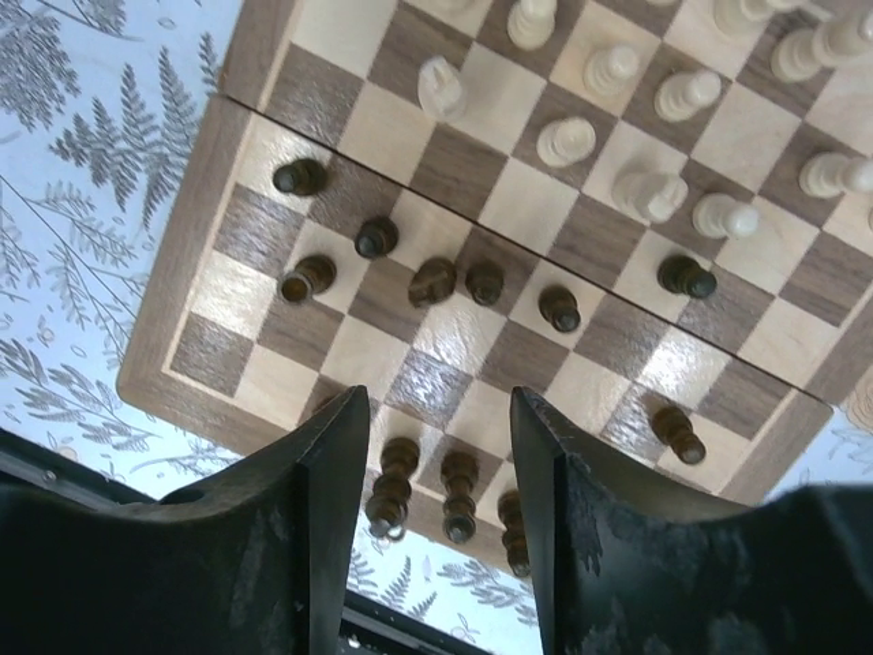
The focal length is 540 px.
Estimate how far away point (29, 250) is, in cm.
25.0
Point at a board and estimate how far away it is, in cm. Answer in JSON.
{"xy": [232, 362], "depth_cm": 23.5}
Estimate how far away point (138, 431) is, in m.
0.275
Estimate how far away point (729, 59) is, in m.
0.193
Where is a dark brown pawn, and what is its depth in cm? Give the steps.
Pixel: (671, 426)
Opposite edges: (658, 412), (704, 458)
Apparent span = √((704 - 658)² + (458 - 412)²) = 65 px
True span ≈ 2.8 cm
Distance = focal length × true span / apparent span = 540 × 2.8 / 65 = 23.3 cm
